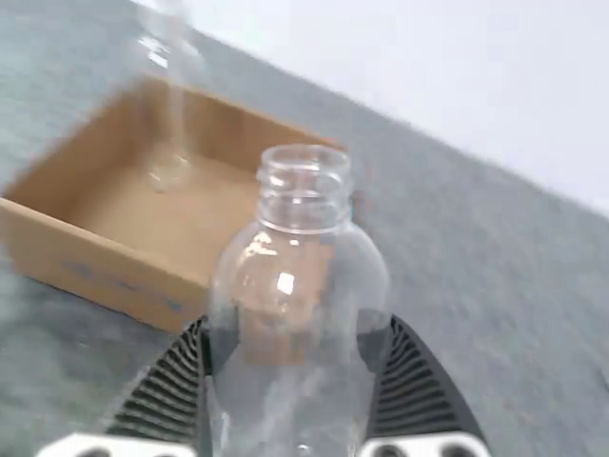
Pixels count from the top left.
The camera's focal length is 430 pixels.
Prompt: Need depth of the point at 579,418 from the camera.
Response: The depth is 11.1 in.

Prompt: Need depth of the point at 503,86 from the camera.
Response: The depth is 16.6 in.

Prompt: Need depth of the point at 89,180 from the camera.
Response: The depth is 11.2 in.

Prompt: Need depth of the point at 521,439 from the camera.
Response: The depth is 10.2 in.

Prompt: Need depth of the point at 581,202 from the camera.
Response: The depth is 18.2 in.

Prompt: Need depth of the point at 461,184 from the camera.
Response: The depth is 16.5 in.

